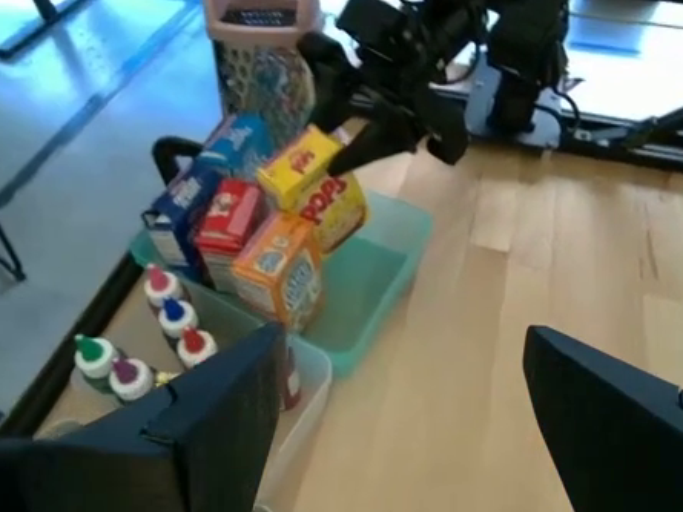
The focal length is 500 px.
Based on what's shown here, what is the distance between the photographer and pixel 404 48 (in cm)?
39.1

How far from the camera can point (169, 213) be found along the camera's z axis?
0.43m

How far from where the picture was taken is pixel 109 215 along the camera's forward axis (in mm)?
1801

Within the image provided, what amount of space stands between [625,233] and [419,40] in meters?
0.35

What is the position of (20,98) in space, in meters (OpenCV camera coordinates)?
(-1.446, -0.709, 2.272)

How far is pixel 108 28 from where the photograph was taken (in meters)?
2.68

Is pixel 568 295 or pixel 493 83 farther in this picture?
pixel 493 83

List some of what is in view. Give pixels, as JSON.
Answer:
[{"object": "flat green tray", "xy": [376, 292]}]

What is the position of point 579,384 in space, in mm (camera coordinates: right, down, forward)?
(40, 22, 82)

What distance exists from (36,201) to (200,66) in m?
1.01

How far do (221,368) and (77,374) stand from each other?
1.404 feet

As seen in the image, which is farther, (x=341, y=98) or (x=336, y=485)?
(x=341, y=98)

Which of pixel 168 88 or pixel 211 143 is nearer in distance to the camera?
pixel 211 143

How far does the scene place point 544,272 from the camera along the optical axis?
1.763ft

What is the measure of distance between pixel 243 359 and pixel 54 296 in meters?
1.74

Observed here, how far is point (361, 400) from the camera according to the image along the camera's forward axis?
452 mm

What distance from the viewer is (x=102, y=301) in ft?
1.65

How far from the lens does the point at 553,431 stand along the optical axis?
9.1 centimetres
